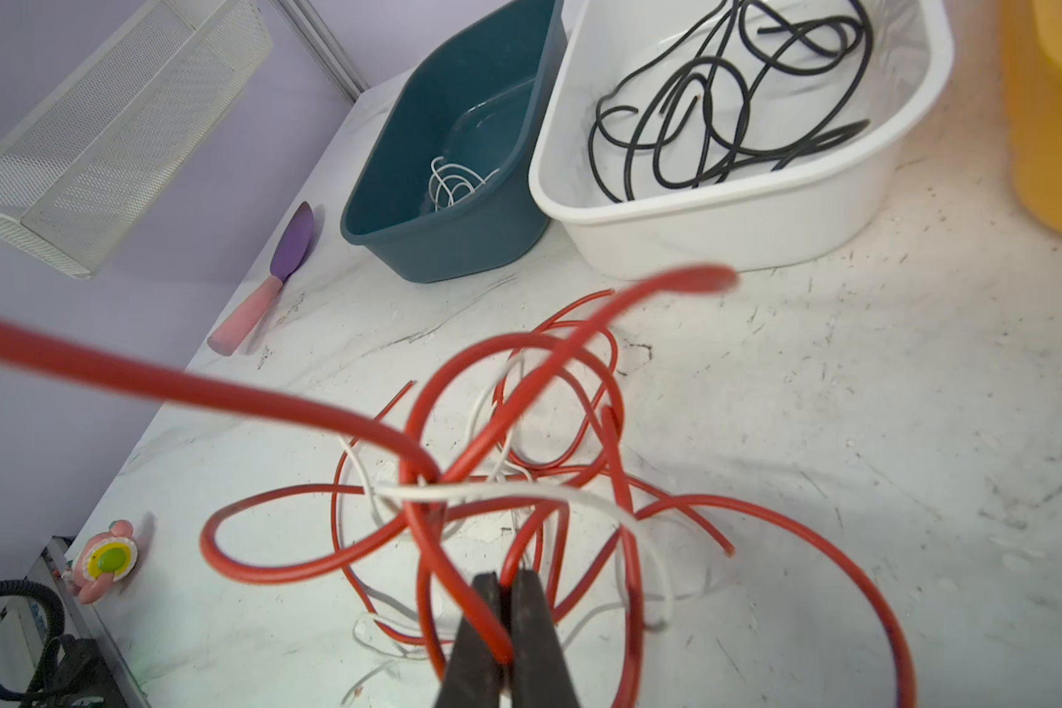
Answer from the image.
(1) To move the white tub @ (762,221) toward the frame edge it is already nearest, should the wrist yaw right or left?
Solution: left
(2) To set a cup down right next to the white tub @ (762,221), which side of the image should it go on, left or right?
Solution: right
